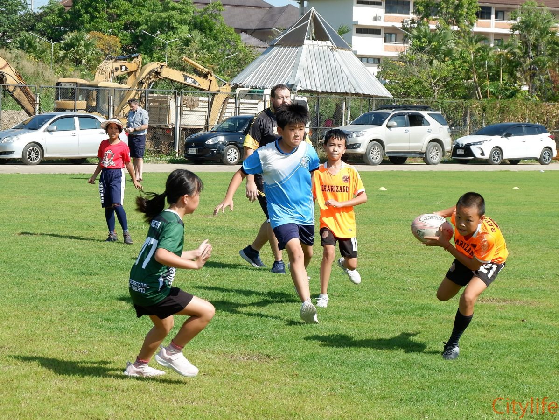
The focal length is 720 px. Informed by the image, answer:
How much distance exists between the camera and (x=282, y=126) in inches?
248

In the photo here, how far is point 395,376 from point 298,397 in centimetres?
81

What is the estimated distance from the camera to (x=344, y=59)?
34.7 m

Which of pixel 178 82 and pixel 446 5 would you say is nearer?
pixel 178 82

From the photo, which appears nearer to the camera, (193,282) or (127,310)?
(127,310)

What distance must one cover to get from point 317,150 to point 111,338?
2607 cm

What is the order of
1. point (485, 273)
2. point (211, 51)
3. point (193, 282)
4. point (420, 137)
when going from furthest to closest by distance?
point (211, 51) > point (420, 137) > point (193, 282) > point (485, 273)

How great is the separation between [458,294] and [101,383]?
4188mm

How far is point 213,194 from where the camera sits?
635 inches

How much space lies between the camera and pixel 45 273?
8.00 m

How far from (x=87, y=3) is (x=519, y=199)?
67.0 metres

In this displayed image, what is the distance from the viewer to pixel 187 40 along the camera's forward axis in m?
61.2

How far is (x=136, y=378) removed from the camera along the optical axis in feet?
15.6

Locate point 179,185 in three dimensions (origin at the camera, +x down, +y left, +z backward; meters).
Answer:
(-0.16, 0.62, -4.50)

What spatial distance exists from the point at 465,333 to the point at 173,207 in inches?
115

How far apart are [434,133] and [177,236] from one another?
81.1ft

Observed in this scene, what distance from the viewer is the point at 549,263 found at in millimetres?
9234

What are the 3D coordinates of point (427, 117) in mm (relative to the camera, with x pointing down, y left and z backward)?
(-3620, -5820, -28234)

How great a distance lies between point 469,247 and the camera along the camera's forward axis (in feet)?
17.6

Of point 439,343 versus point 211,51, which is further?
point 211,51

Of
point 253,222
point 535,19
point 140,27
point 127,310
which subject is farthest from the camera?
point 140,27

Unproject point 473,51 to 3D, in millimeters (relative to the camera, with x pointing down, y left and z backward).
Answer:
(-9878, -12089, -44812)

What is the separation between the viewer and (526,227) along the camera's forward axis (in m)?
12.5
